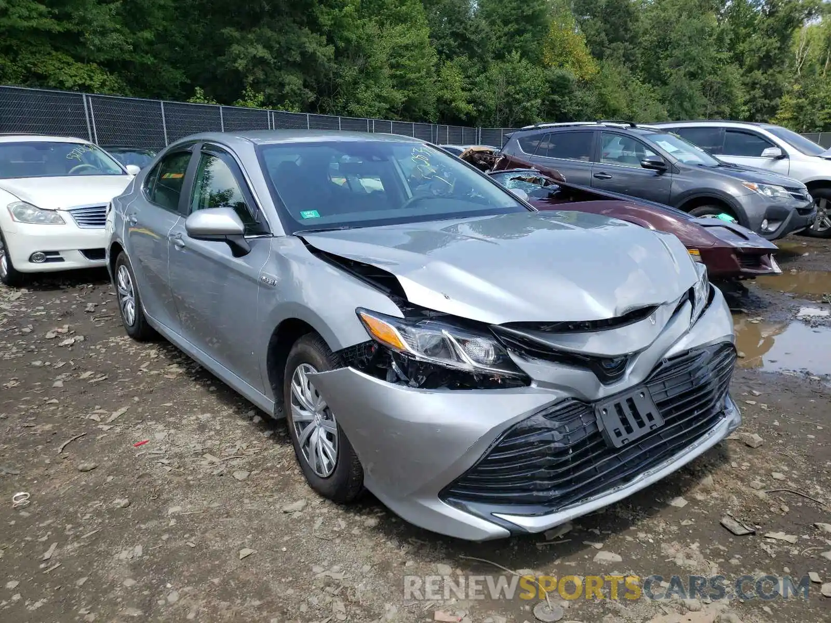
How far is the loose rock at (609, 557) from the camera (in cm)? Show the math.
Edges: (594, 556), (622, 558)
Real size ≈ 10.6 cm
Size in pixels = √((622 − 594)² + (558 − 556)²) = 28 px
Focal length ≈ 620 px
Distance from the camera = focal length × real size / size in pixels = 620 × 10.6 / 28 = 234.7 cm
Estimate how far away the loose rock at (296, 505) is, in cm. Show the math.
Edges: (282, 512), (307, 502)
Real size ≈ 12.0 cm
Size in pixels = √((307 − 282)² + (512 − 502)²) = 27 px
Distance from the camera = focal length × real size / size in pixels = 620 × 12.0 / 27 = 275.6 cm
